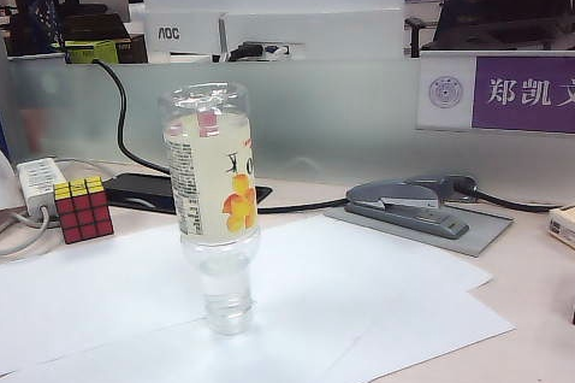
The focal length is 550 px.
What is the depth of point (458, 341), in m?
0.422
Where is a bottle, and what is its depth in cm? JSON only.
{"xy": [214, 200], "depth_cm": 39.4}
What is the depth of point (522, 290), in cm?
47.4
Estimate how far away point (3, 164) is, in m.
0.772
